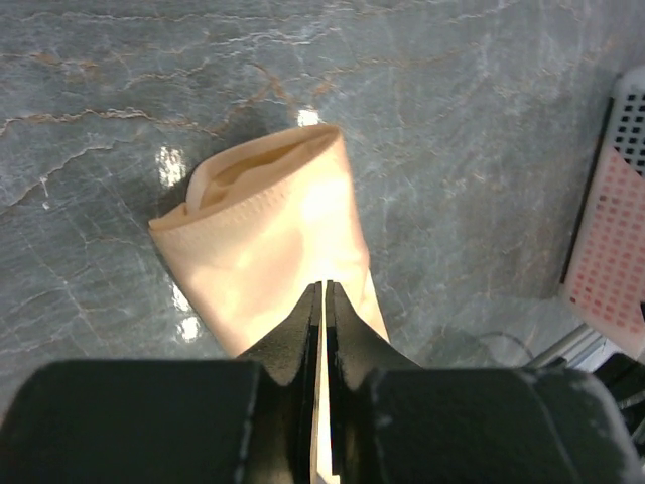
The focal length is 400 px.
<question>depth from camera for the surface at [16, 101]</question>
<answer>12.9 cm, roughly.</answer>
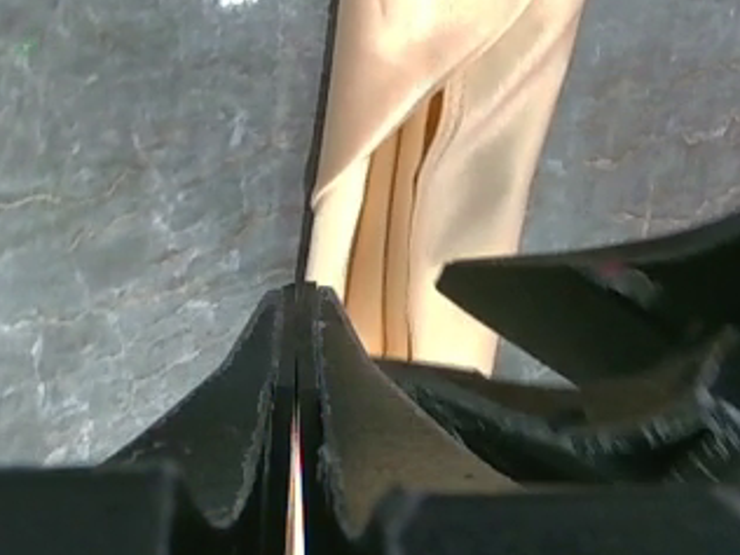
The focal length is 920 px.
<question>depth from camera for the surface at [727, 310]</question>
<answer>24.0 cm, roughly.</answer>
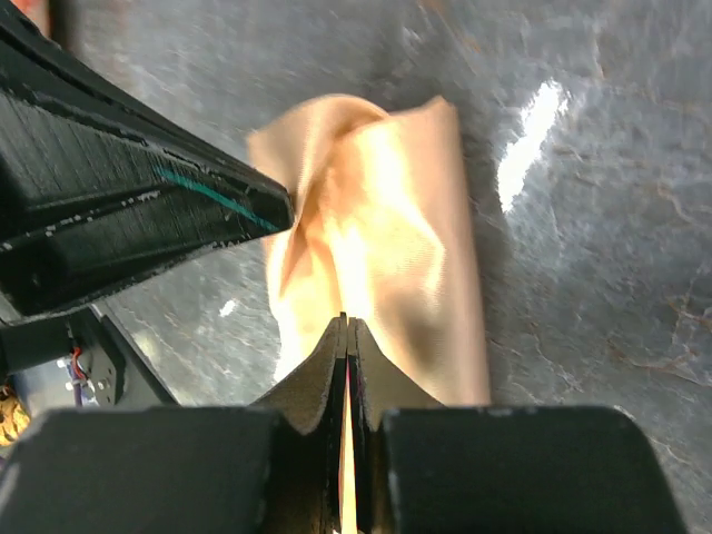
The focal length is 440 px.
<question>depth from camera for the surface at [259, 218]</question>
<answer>13.7 cm, roughly.</answer>
